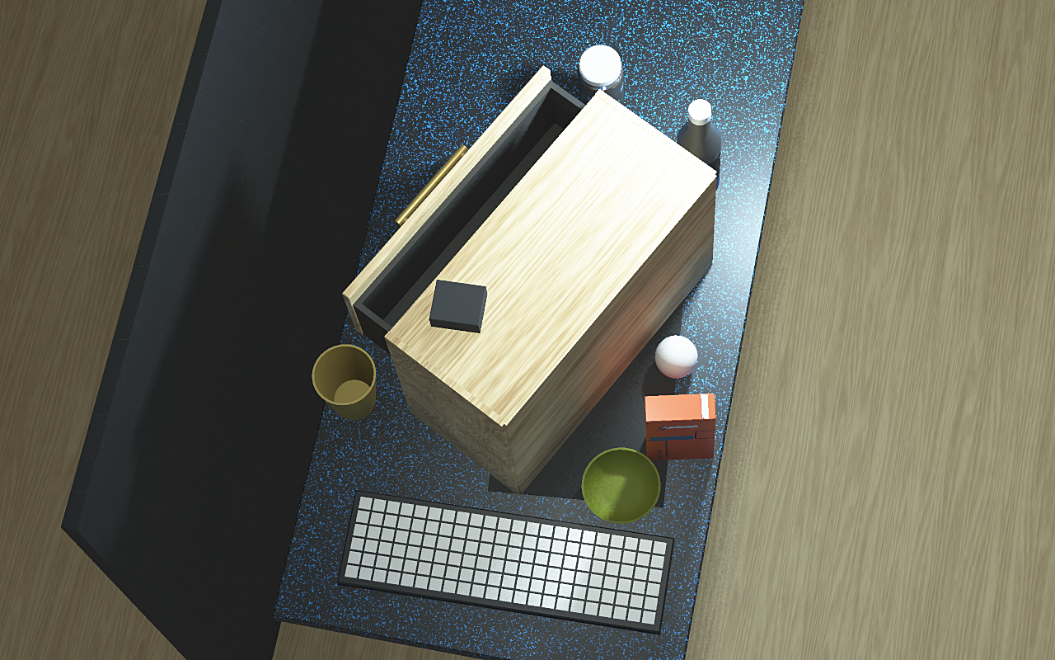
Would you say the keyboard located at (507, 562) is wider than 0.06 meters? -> yes
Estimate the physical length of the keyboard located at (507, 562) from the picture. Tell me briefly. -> close to 0.43 meters
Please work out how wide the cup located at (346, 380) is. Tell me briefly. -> Around 0.10 meters across.
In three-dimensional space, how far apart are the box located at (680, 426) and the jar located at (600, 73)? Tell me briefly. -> Looks like 0.53 meters.
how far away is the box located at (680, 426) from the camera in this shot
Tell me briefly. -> Depth: 2.96 meters.
